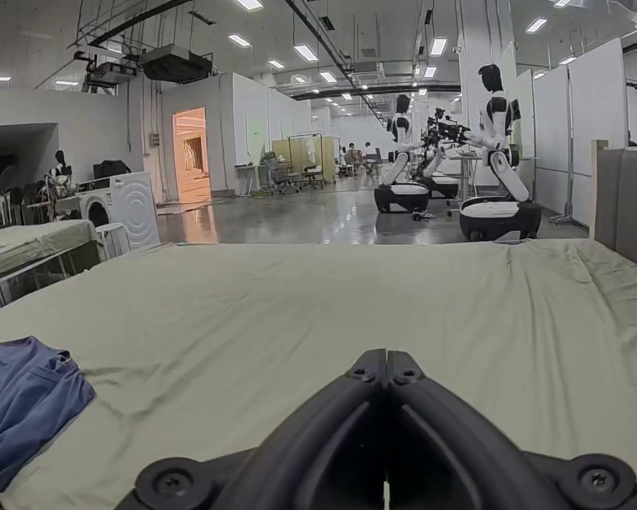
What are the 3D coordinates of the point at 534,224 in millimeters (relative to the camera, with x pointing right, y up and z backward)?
(1757, 221, -2098)

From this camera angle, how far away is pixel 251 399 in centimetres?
41.3

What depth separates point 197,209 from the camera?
6.392m

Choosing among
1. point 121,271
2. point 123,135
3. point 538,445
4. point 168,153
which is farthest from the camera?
point 168,153

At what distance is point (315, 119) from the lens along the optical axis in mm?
7889

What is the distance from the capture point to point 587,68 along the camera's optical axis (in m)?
1.719

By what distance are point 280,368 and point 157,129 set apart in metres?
8.745

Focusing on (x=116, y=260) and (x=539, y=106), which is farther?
(x=539, y=106)

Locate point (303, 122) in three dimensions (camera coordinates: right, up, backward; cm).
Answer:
(-49.8, 354.9, -792.4)

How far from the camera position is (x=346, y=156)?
24.739 ft

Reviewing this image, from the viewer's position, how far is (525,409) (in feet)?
0.987

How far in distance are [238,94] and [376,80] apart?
385.3 cm

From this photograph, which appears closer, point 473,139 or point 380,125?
point 473,139

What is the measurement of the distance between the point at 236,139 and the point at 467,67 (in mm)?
5539

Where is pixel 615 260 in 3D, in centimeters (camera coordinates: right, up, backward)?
(85.4, -4.0, -61.3)

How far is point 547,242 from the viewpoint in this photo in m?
0.880

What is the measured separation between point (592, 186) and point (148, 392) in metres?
1.393

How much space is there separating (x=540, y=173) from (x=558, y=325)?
12.759 ft

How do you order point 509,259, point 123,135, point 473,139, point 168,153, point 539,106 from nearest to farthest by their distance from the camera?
point 509,259, point 473,139, point 539,106, point 123,135, point 168,153

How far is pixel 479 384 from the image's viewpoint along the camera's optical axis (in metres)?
0.369

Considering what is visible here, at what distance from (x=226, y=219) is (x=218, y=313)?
457.1 cm

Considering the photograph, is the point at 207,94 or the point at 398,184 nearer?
the point at 398,184

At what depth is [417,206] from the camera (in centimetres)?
377.4
